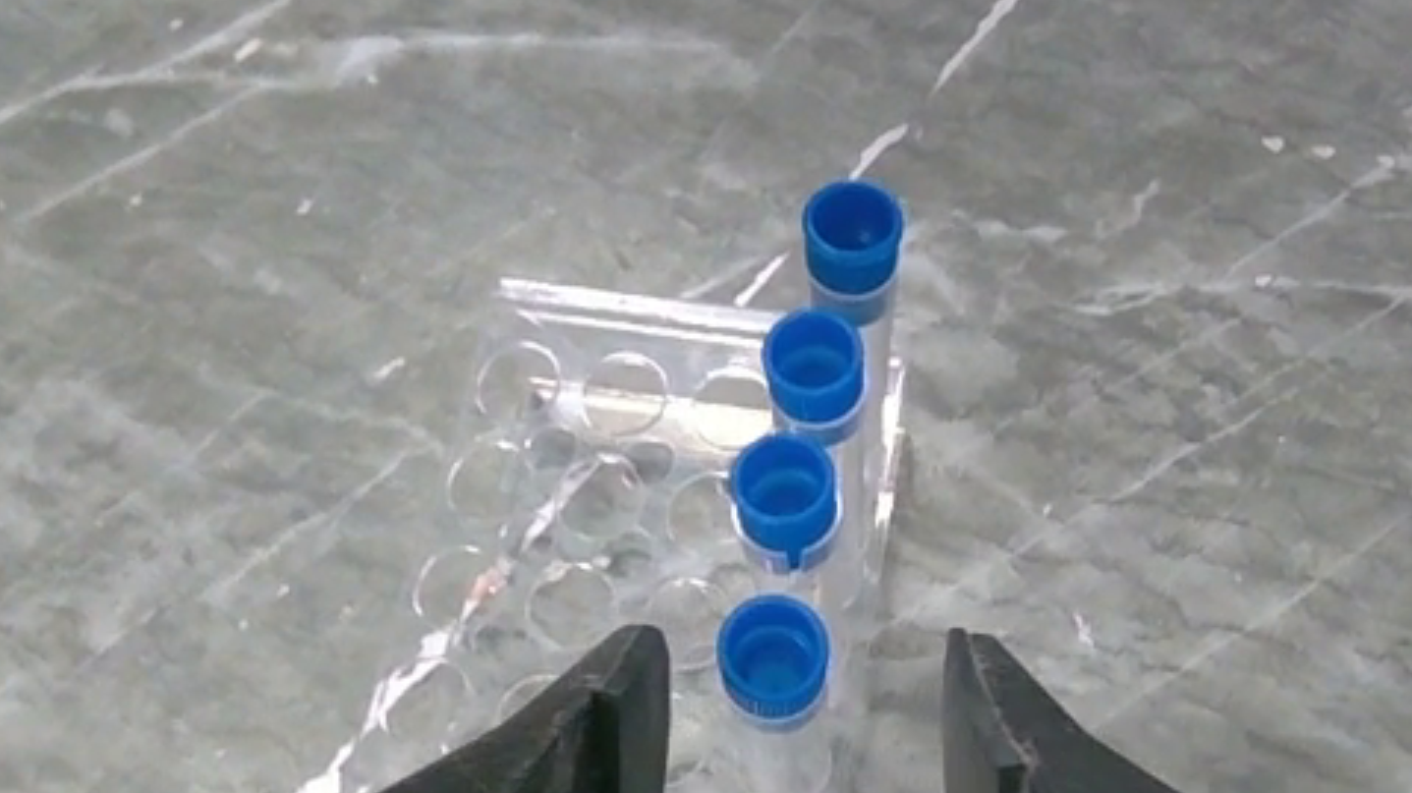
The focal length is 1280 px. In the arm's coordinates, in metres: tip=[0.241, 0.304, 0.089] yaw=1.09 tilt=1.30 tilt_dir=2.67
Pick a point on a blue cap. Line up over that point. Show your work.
Blue cap: pixel (773, 644)
Where the gripper would land: (805, 667)
Offset right in the image ≈ -0.003 m
Offset up in the image ≈ 0.002 m
Image right, in the arm's axes = (cos(yaw), sin(yaw)) = (cos(1.09), sin(1.09)) = (0.462, 0.887)
Image up, in the arm's axes = (-sin(yaw), cos(yaw)) = (-0.887, 0.462)
Move = offset right · image right + offset up · image up = -0.003 · (0.462, 0.887) + 0.002 · (-0.887, 0.462) = (-0.003, -0.002) m
New position = tip + move = (0.241, 0.304) + (-0.003, -0.002) = (0.238, 0.302) m
Distance to move = √((-0.003)² + (-0.002)²) = 0.004 m
Lined up already (within 0.02 m)? 0.004 < 0.02, so yes
